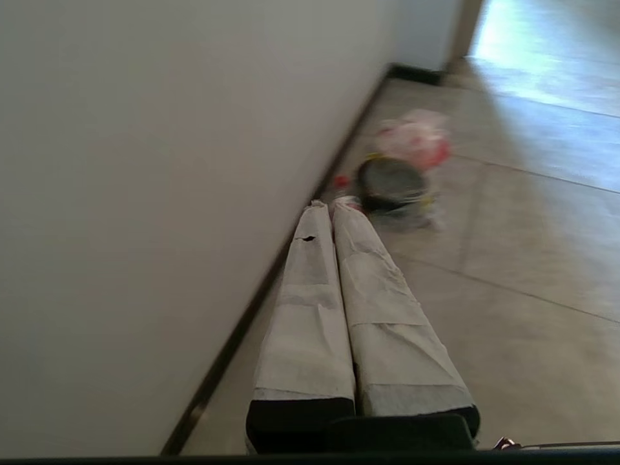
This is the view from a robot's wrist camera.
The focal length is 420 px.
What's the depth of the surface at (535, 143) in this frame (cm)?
121.8

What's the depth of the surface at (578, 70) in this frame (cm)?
150.4

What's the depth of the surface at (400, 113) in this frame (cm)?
133.0

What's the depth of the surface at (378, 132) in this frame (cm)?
125.9

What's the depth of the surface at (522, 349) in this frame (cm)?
79.3

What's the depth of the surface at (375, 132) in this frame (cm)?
125.8

